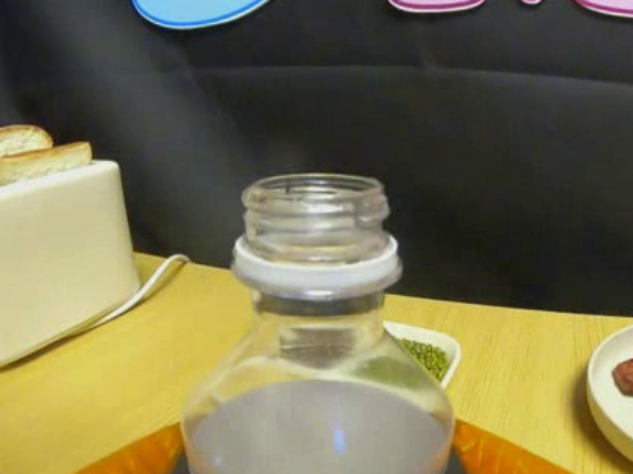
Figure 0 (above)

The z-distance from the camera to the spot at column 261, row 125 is 23.3 inches.
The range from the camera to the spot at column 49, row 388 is 13.1 inches.
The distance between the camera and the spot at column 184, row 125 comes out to 25.0 inches.
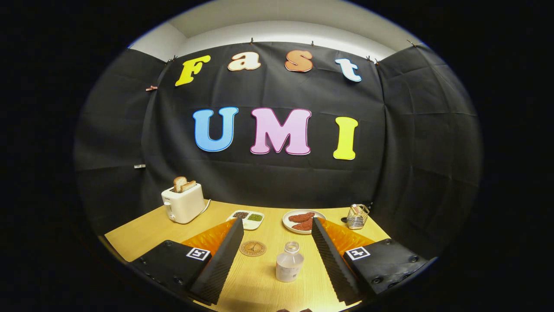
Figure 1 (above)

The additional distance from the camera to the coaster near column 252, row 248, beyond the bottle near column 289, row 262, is 6.0 inches.
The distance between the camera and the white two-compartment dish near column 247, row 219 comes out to 23.2 inches.
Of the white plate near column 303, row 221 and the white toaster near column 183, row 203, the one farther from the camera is the white plate.
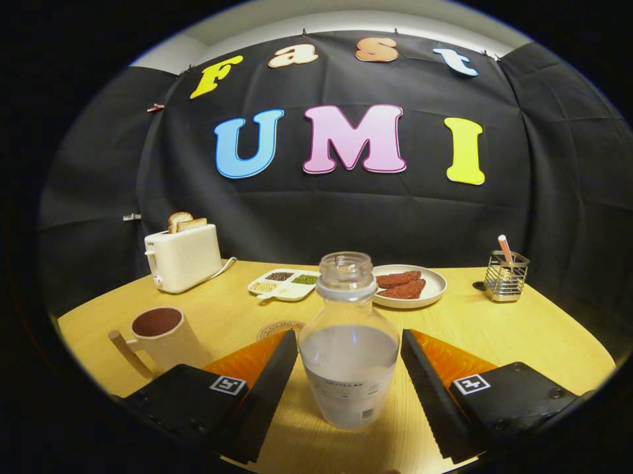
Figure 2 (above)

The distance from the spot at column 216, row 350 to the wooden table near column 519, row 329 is 18.1 inches.
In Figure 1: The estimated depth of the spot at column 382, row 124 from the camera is 31.4 inches.
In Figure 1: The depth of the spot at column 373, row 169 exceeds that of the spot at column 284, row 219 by 9.5 inches.
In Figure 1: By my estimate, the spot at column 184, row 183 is 22.4 inches from the camera.
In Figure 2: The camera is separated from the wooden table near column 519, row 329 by 7.4 inches.
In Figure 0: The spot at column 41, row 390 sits 12.9 inches from the camera.
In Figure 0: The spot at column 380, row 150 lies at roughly 21.4 inches from the camera.
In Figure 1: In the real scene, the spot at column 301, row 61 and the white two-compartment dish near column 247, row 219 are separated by 45.9 inches, point to point.
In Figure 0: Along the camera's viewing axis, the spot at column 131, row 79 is 25.6 inches out.
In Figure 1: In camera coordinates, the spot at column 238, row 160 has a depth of 32.1 inches.
